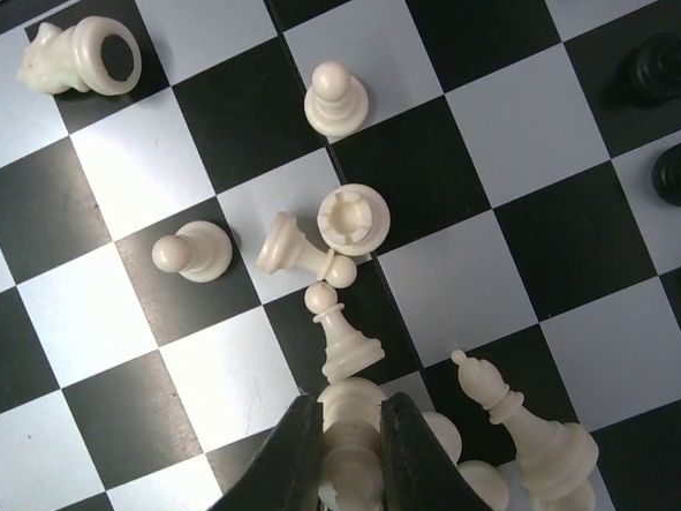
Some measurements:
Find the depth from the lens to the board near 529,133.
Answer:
about 0.113 m
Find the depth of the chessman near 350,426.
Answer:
about 0.086 m
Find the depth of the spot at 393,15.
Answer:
about 0.114 m
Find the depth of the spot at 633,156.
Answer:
about 0.111 m
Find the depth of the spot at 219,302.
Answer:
about 0.121 m
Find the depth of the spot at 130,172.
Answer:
about 0.122 m
